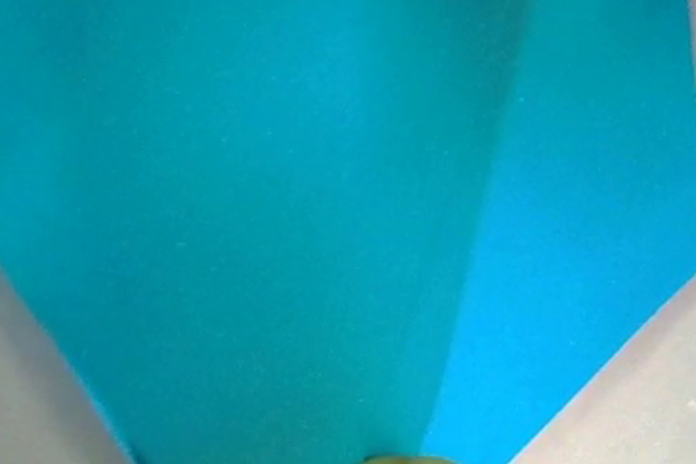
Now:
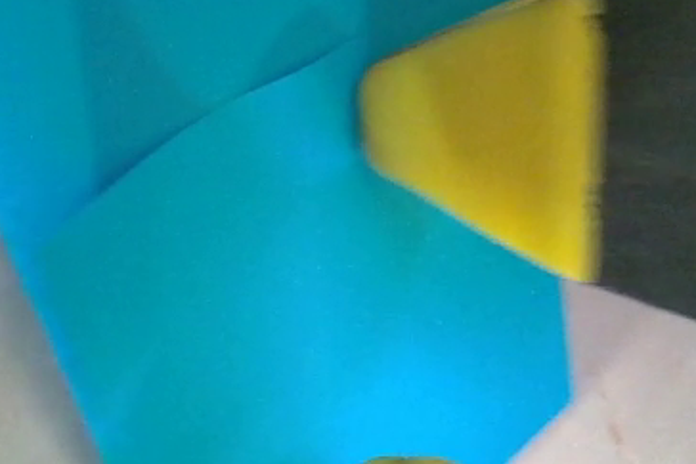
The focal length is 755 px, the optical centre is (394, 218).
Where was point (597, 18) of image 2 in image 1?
out of view
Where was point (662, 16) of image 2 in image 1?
out of view
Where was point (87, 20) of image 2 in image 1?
out of view
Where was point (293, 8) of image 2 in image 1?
out of view
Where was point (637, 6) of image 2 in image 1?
out of view
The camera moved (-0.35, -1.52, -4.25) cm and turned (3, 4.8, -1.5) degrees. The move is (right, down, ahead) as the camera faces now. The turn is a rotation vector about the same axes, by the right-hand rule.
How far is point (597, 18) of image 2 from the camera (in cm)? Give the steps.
In image 1: out of view, so can't triangulate
Depth by eye: about 8.4 cm
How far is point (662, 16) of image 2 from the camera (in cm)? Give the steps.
In image 1: out of view, so can't triangulate
Depth by eye: about 8.2 cm
